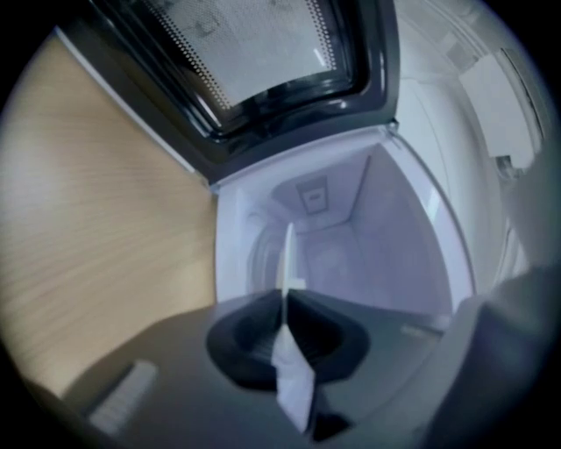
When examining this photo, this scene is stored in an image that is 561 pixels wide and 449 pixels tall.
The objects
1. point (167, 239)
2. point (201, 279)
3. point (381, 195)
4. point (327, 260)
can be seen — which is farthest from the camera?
point (327, 260)

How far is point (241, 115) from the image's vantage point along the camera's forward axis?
4.10 inches

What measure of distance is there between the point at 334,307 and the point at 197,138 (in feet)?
0.594

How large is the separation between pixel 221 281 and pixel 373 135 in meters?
0.226

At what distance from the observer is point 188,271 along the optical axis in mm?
108

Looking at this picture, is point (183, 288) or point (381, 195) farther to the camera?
point (381, 195)

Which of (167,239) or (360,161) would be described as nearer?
(167,239)

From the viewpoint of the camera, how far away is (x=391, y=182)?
0.120 m

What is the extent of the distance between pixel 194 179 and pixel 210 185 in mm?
23

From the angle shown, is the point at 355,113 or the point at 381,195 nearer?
the point at 355,113

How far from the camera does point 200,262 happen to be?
0.126 m

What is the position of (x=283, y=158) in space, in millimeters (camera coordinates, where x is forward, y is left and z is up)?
(141, -1, 75)

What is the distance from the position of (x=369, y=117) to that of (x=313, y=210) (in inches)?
8.65

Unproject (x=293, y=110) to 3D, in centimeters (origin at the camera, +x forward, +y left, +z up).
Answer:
(10.1, -1.0, 10.7)

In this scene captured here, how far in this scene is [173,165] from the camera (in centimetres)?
11.2

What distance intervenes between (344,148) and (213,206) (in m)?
0.178

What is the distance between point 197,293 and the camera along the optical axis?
110 millimetres

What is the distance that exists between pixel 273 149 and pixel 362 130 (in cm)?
10.2

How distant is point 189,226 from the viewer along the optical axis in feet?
0.408

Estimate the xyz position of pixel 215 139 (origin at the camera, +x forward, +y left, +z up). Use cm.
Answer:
(11.3, 6.9, 8.6)

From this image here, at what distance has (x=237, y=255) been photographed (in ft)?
0.405

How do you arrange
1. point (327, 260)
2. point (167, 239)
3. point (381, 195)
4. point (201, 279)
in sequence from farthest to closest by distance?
point (327, 260), point (381, 195), point (201, 279), point (167, 239)

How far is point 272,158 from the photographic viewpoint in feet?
0.461
